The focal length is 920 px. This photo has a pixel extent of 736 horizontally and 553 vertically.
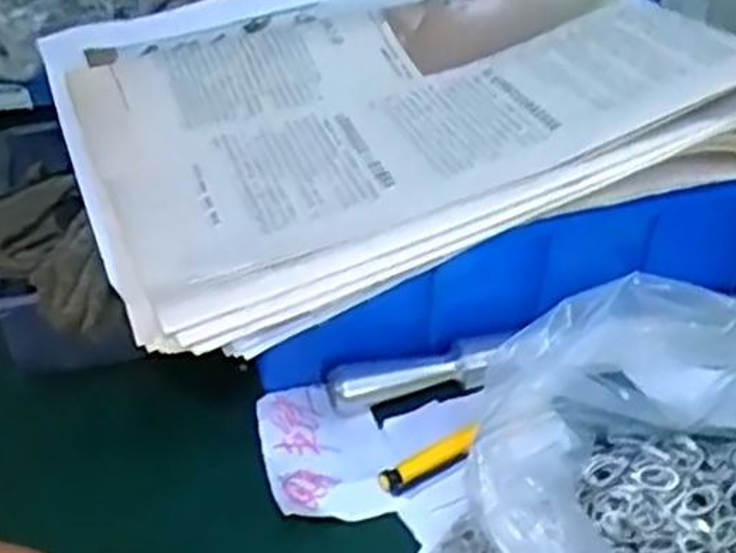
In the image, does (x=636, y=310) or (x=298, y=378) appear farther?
(x=298, y=378)

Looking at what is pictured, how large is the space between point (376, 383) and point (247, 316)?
0.328 feet

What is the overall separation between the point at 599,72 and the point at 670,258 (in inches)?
3.86

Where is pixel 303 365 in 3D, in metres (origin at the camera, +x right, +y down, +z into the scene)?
(-0.030, 0.041, 0.428)

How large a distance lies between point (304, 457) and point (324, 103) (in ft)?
0.533

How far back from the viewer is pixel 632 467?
1.200 feet

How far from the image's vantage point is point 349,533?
373 millimetres

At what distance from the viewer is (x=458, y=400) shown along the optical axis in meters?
0.420

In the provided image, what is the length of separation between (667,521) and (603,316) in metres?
0.082

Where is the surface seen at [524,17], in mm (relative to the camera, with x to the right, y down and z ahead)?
(83, -136, 482)

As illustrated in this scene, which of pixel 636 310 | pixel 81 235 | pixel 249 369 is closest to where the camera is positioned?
pixel 636 310

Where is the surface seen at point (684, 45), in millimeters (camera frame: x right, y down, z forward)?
(137, -100, 394)

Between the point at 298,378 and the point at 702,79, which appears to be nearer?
the point at 702,79

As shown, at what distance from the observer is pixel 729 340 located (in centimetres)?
35.4

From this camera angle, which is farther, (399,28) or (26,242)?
(399,28)

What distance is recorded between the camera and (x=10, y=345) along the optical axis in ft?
1.371

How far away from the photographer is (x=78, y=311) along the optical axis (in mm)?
383

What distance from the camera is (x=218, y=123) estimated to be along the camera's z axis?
0.420 metres

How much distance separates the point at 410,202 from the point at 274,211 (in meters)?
0.054

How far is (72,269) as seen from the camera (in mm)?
390

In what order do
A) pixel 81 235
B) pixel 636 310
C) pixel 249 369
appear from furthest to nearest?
pixel 249 369, pixel 81 235, pixel 636 310

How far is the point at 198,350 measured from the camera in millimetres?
331

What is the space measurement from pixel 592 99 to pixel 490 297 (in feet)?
0.328
